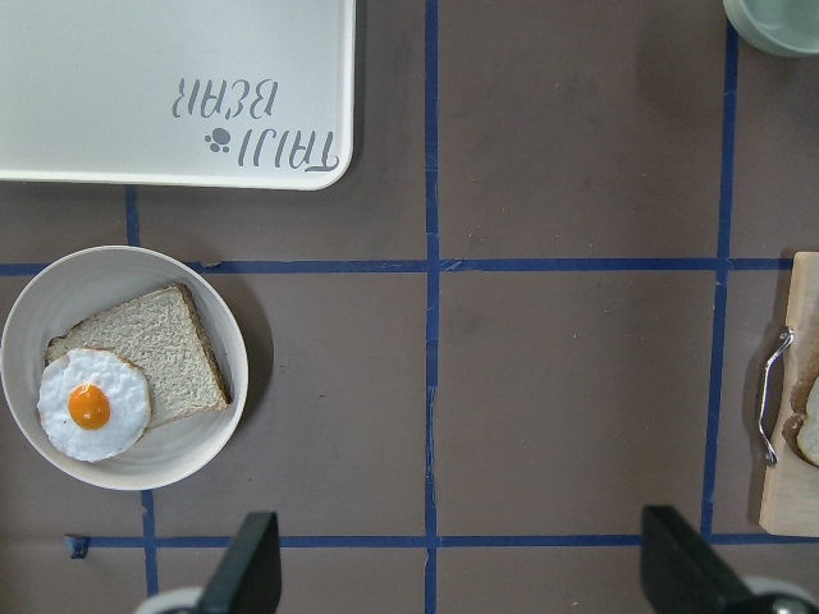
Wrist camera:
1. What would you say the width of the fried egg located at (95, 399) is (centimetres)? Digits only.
9.4
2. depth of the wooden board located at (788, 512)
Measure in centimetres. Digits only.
50.2
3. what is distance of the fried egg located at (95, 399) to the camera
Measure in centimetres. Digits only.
47.2
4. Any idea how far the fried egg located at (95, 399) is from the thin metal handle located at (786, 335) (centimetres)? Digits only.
56.4
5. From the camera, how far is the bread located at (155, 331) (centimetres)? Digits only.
47.8
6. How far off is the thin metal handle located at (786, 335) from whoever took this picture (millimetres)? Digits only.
491
